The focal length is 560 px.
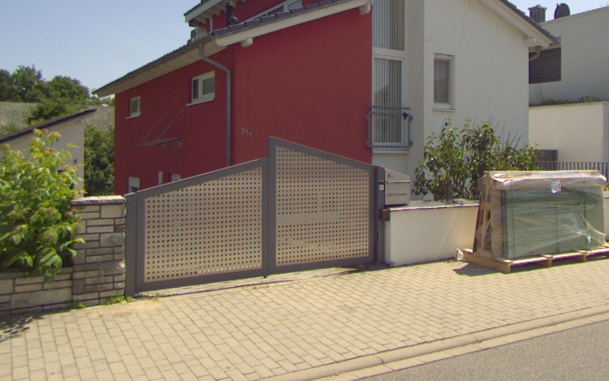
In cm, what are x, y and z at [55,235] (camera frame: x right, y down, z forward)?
(-236, 40, 542)

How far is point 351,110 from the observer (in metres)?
12.2

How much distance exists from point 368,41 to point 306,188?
6537 millimetres

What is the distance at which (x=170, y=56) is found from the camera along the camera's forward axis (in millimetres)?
12707

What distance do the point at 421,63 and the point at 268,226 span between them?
738cm

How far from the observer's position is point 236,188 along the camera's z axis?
246 inches

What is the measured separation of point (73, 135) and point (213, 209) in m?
19.1

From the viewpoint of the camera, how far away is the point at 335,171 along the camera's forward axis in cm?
694

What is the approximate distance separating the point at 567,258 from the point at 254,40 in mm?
6749

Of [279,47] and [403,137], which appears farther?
[403,137]

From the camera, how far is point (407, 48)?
12.8 metres

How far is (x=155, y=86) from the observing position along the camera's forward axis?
1530cm

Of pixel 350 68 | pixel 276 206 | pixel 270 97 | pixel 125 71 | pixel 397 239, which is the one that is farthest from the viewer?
pixel 125 71

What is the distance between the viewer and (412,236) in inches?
292

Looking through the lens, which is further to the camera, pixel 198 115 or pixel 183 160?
pixel 183 160

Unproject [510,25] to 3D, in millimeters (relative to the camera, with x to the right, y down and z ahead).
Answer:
(5311, -4070, 13913)

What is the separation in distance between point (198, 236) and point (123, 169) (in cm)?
1379

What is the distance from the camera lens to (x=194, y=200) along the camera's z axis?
605cm

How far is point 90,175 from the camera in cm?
3914

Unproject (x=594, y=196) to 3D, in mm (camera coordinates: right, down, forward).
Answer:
(4311, 82, 8209)

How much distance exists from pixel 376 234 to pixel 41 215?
12.9 ft

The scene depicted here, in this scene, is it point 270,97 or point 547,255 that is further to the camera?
point 270,97

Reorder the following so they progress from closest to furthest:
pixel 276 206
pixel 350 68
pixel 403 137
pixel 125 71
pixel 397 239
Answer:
pixel 276 206 < pixel 397 239 < pixel 350 68 < pixel 403 137 < pixel 125 71
